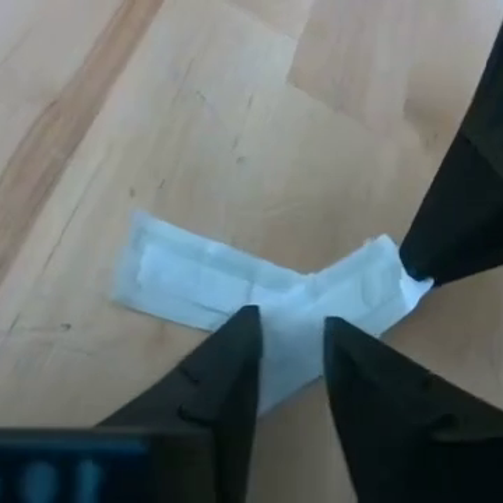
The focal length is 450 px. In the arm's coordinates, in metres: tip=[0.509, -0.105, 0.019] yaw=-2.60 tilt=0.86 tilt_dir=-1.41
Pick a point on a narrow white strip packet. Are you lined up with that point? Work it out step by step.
Narrow white strip packet: at (213, 280)
Spot straight below the gripper: (286, 334)
Offset right in the image ~ -0.021 m
Offset up in the image ~ 0.009 m
Image right, in the arm's axes = (cos(yaw), sin(yaw)) = (cos(-2.60), sin(-2.60)) = (-0.857, -0.516)
Image up, in the arm's axes = (-sin(yaw), cos(yaw)) = (0.516, -0.857)
Move = offset right * image right + offset up * image up = -0.021 * (-0.857, -0.516) + 0.009 * (0.516, -0.857) = (0.023, 0.003) m
Goal = tip + move = (0.509, -0.105) + (0.023, 0.003) = (0.532, -0.102) m
Distance to move = sqrt(0.023**2 + 0.003**2) = 0.023 m
Lined up (within 0.02 m)? 0.023 >= 0.02, so no
